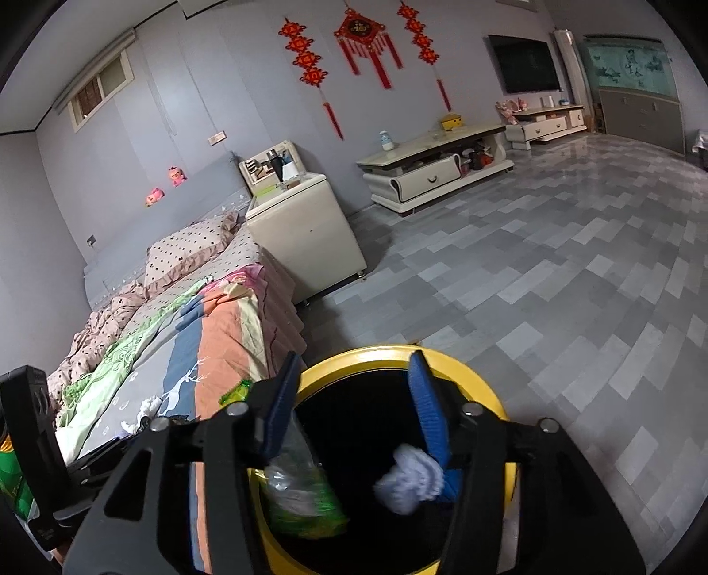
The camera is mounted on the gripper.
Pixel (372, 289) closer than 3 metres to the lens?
Yes.
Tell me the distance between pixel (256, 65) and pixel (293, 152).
0.99 metres.
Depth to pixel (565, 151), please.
2.08 metres.
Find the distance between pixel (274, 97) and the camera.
1.86 metres.
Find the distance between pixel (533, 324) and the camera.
0.82 metres.
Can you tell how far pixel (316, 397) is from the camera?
0.31 metres.
